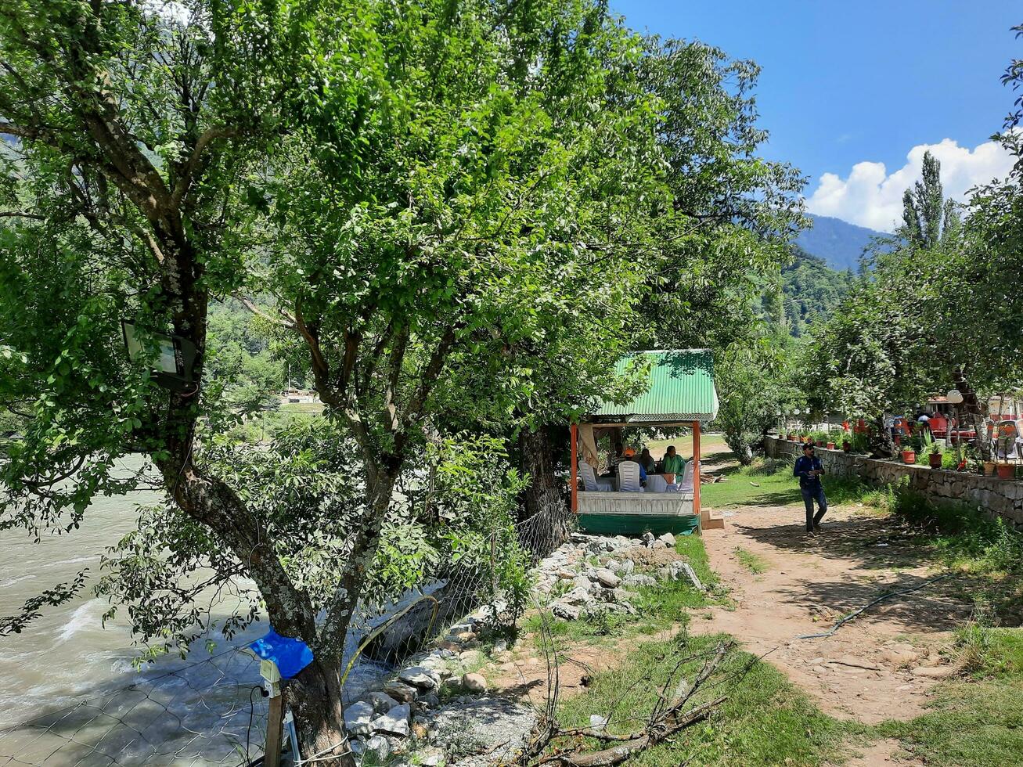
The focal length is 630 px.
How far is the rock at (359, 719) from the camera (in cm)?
607.2
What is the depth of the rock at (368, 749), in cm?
538.3
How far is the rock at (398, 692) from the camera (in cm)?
659.8
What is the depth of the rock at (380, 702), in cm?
643.4
